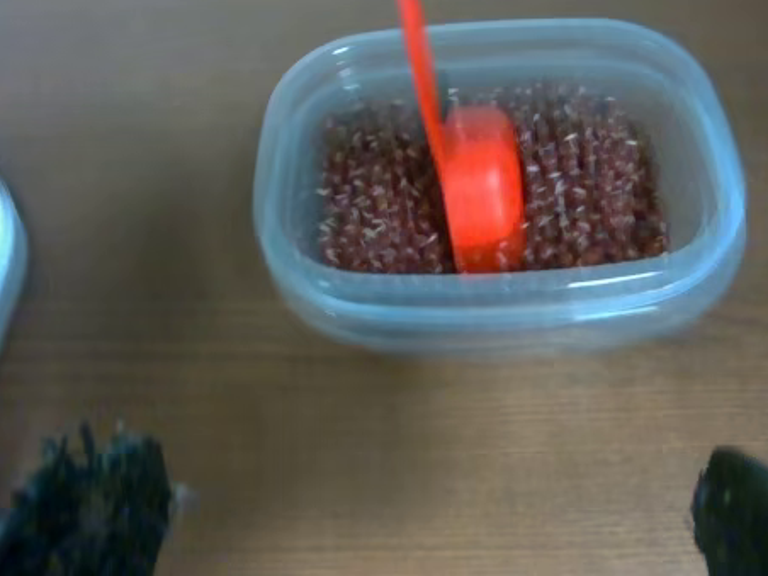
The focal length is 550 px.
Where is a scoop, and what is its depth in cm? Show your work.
Location: (473, 143)
Edges: (424, 124), (496, 107)
Apparent size = √((496 − 424)² + (124 − 107)²) = 74 px
Real size ≈ 2.9 cm
Distance = focal length × real size / apparent size = 550 × 2.9 / 74 = 21.6 cm
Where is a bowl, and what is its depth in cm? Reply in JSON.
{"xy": [598, 306], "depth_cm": 16.8}
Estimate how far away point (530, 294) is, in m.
0.168
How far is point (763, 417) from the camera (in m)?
0.212
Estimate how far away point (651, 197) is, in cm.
20.7
